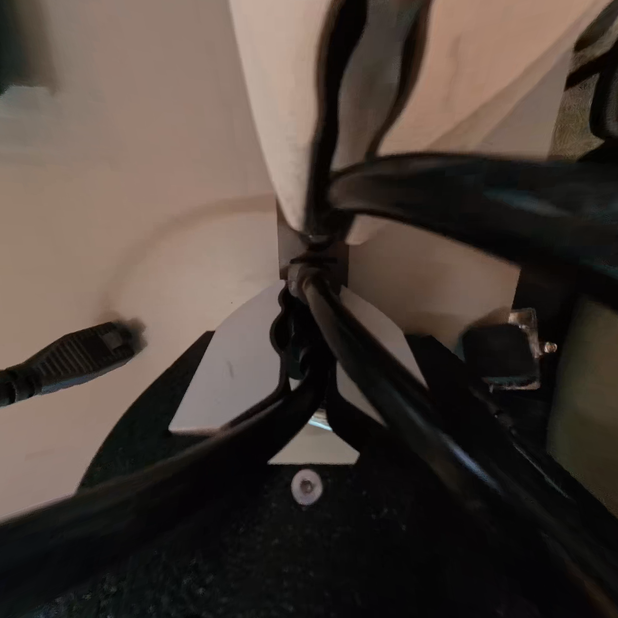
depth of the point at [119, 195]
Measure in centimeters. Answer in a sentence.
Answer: Along the camera's viewing axis, the point at [119, 195] is 15.2 cm out.
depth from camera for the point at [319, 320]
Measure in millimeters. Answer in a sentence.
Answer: The camera sees the point at [319, 320] at a depth of 76 mm.
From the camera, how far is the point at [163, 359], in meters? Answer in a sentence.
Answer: The camera is separated from the point at [163, 359] by 0.182 m.
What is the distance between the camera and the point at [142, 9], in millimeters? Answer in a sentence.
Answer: In camera coordinates, the point at [142, 9] has a depth of 129 mm.
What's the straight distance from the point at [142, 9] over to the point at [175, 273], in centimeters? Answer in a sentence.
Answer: The direct distance between the point at [142, 9] and the point at [175, 273] works out to 13.2 cm.
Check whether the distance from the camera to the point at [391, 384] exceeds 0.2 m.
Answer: no
